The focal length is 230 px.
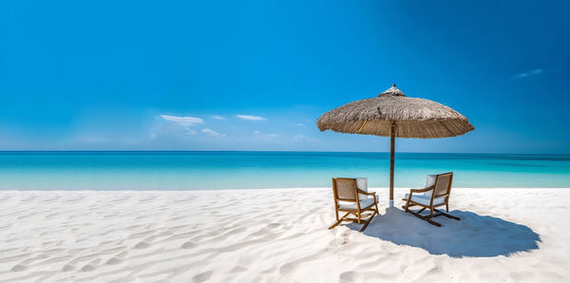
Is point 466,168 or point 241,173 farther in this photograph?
point 466,168

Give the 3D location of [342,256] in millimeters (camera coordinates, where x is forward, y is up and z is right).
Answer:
(2578, -1274, 634)

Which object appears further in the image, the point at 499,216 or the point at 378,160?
the point at 378,160

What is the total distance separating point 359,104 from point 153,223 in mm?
3786

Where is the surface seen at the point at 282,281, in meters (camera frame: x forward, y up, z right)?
(2.18, -1.30, -0.02)

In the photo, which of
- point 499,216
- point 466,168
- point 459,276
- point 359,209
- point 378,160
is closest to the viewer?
point 459,276

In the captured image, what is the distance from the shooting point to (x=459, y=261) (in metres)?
2.41

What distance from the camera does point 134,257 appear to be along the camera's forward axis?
2.65m

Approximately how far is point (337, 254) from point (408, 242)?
3.14ft

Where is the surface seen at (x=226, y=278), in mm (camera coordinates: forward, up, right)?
(2229, -1309, -557)

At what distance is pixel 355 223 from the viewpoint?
11.8 ft

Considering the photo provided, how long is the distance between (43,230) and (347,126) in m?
5.26

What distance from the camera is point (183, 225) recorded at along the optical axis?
3709 millimetres

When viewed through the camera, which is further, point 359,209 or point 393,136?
point 393,136

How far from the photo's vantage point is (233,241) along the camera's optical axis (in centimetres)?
307

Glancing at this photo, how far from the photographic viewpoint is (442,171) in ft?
59.8

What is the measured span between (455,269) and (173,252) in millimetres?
3037

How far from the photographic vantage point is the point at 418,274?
2205mm

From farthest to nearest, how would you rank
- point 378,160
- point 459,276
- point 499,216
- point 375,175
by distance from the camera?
point 378,160 → point 375,175 → point 499,216 → point 459,276

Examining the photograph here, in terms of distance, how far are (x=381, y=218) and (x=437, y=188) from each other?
0.94 metres

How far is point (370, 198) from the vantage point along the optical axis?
3.76m

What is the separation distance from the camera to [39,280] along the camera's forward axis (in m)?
2.22

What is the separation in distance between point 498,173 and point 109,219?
844 inches
